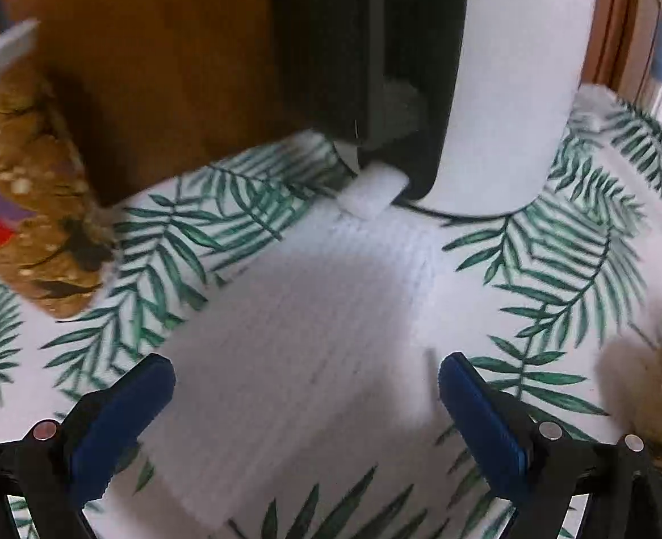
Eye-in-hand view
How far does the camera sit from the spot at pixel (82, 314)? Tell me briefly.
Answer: The depth of the spot at pixel (82, 314) is 0.140 metres.
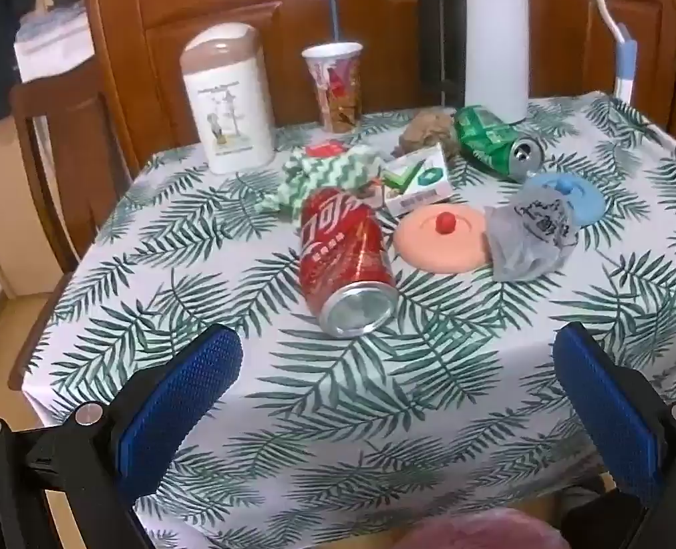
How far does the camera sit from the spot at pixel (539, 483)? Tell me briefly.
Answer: The depth of the spot at pixel (539, 483) is 0.515 metres.
